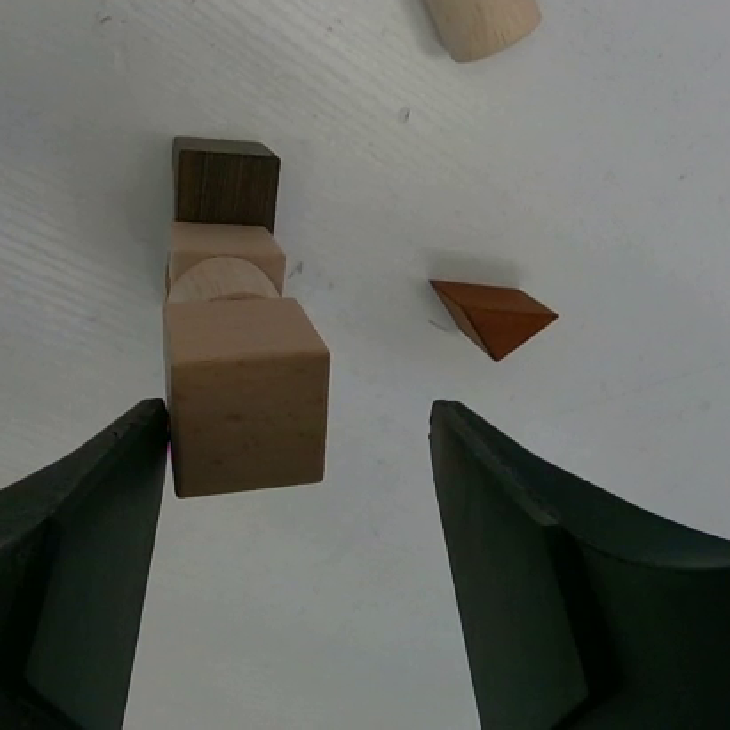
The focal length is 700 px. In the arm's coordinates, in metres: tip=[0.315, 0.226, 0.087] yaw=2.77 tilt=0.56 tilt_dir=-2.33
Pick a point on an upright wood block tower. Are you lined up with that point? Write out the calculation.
Upright wood block tower: pixel (242, 393)
Going straight down, the gripper lands at: (306, 398)
Error right in the image ≈ -0.016 m
Error up in the image ≈ 0.011 m
Image right, in the arm's axes = (cos(yaw), sin(yaw)) = (cos(2.77), sin(2.77)) = (-0.932, 0.363)
Image up, in the arm's axes = (-sin(yaw), cos(yaw)) = (-0.363, -0.932)
Move = error right × image right + error up × image up = -0.016 × (-0.932, 0.363) + 0.011 × (-0.363, -0.932) = (0.011, -0.016) m
Goal = tip + move = (0.315, 0.226) + (0.011, -0.016) = (0.326, 0.210) m
Distance to move = √(0.011² + (-0.016)²) = 0.019 m
Lined up (within 0.02 m)? 0.019 < 0.02, so yes
